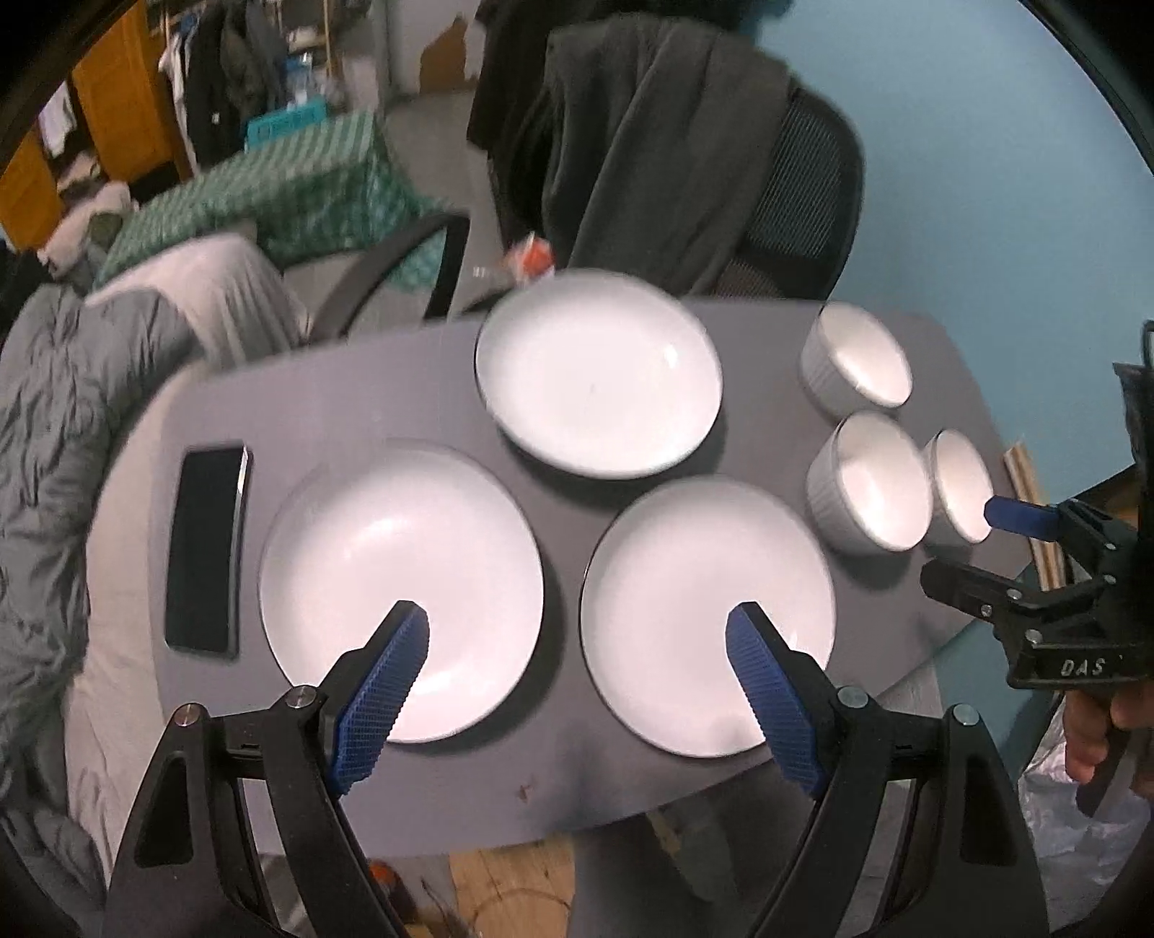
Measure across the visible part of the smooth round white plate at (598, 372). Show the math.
True span ~ 16.5 cm
Edge pixels: (488, 319), (709, 429)
Apparent span = sqrt((709 - 488)**2 + (429 - 319)**2) = 247 px
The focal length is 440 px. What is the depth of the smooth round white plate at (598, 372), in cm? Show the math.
Distance = focal length * true span / apparent span = 440 * 16.5 / 247 = 29.4 cm
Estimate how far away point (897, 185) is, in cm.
41.3
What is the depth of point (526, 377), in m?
0.29
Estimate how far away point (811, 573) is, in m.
0.26
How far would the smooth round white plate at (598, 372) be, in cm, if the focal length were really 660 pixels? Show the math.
Distance = focal length * true span / apparent span = 660 * 16.5 / 247 = 44.1 cm
